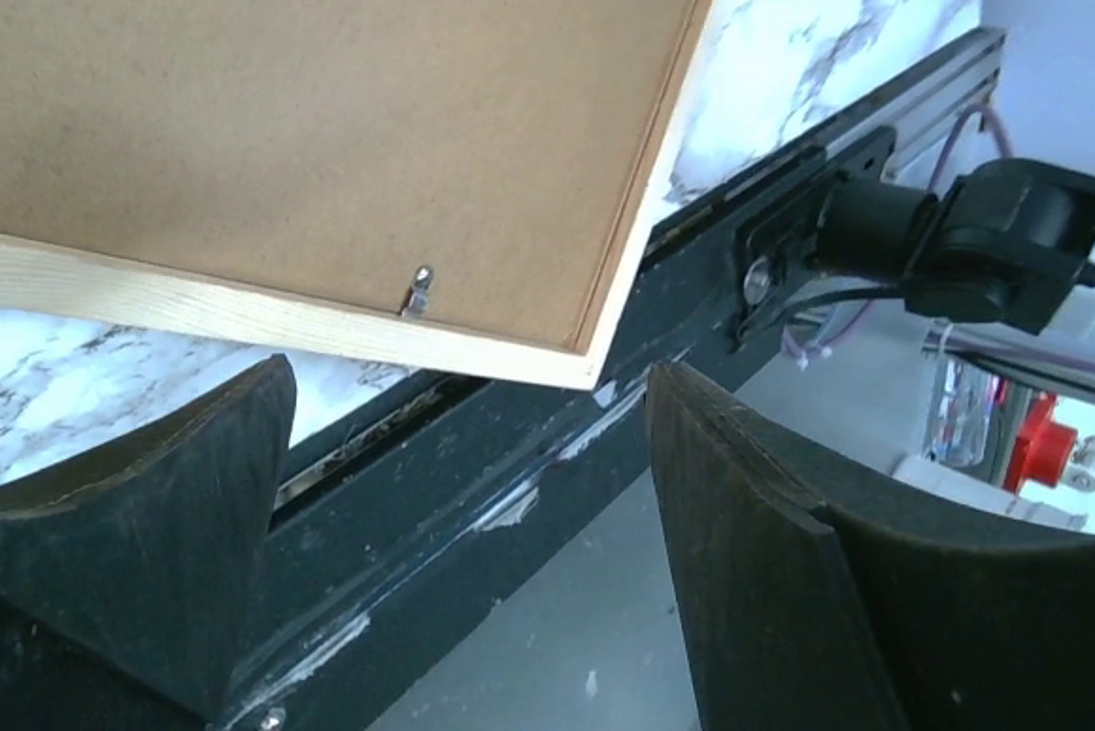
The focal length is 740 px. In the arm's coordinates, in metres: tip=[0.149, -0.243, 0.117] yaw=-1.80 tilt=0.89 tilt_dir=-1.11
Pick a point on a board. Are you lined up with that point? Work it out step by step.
Board: pixel (233, 78)
Going straight down, the gripper lands at: (251, 266)
Error right in the picture: about 0.002 m
Error up in the picture: about 0.053 m
Picture right, in the arm's axes = (cos(yaw), sin(yaw)) = (cos(-1.80), sin(-1.80)) = (-0.227, -0.974)
Picture up, in the arm's axes = (-sin(yaw), cos(yaw)) = (0.974, -0.227)
Move = error right * picture right + error up * picture up = 0.002 * (-0.227, -0.974) + 0.053 * (0.974, -0.227) = (0.051, -0.014) m
New position = tip + move = (0.149, -0.243) + (0.051, -0.014) = (0.200, -0.257) m
Length of the move = sqrt(0.051^2 + (-0.014)^2) = 0.053 m
Lined up (within 0.02 m)? 0.053 >= 0.02, so no
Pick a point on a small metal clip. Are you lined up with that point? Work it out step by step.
Small metal clip: pixel (414, 306)
Going straight down, the gripper lands at: (251, 266)
Error right in the picture: about 0.056 m
Error up in the picture: about -0.028 m
Picture right, in the arm's axes = (cos(yaw), sin(yaw)) = (cos(-1.80), sin(-1.80)) = (-0.227, -0.974)
Picture up, in the arm's axes = (-sin(yaw), cos(yaw)) = (0.974, -0.227)
Move = error right * picture right + error up * picture up = 0.056 * (-0.227, -0.974) + (-0.028) * (0.974, -0.227) = (-0.040, -0.048) m
New position = tip + move = (0.149, -0.243) + (-0.040, -0.048) = (0.109, -0.291) m
Length of the move = sqrt((-0.040)^2 + (-0.048)^2) = 0.062 m
Lined up (within 0.02 m)? 0.062 >= 0.02, so no
